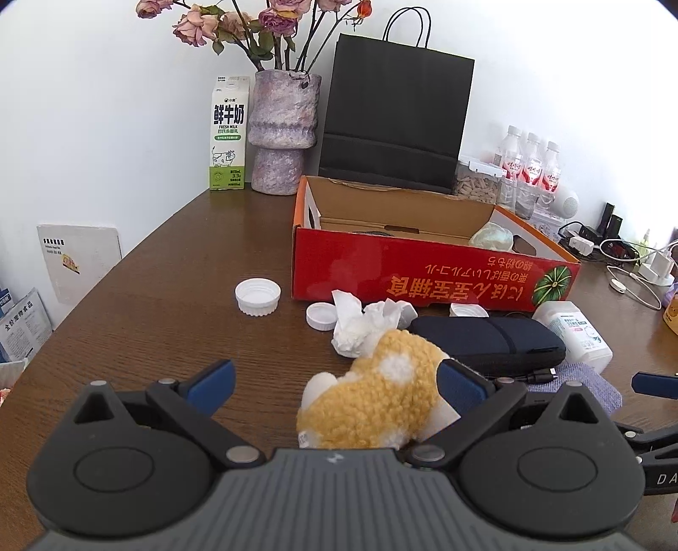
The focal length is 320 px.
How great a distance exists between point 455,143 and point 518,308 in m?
0.350

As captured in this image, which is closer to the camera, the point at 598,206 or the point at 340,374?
the point at 340,374

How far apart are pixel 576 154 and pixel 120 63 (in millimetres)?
1192

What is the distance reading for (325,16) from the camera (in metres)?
0.479

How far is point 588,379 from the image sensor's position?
0.178 meters

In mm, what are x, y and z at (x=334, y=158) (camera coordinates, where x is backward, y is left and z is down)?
(-548, 4, -229)

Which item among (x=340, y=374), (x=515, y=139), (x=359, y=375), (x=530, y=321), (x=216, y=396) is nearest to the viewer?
(x=216, y=396)

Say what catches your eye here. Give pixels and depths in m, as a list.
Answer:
- red box (432, 271): 0.280 m
- brown wooden table (161, 271): 0.318 m
- milk carton (229, 134): 0.536 m
- black paper bag (394, 115): 0.505 m

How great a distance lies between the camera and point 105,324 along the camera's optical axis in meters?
0.233

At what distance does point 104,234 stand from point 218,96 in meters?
0.571

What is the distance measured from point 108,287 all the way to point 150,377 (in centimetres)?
15.2

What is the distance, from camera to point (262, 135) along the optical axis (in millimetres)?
516

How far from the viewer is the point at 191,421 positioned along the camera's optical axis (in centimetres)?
7.0

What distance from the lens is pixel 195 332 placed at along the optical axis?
0.812ft

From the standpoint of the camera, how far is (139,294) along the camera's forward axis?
27.9cm

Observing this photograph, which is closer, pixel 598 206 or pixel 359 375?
pixel 359 375

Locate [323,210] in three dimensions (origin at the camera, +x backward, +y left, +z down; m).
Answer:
(-0.475, 0.020, -0.113)

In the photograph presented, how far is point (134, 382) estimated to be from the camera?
19.0 centimetres
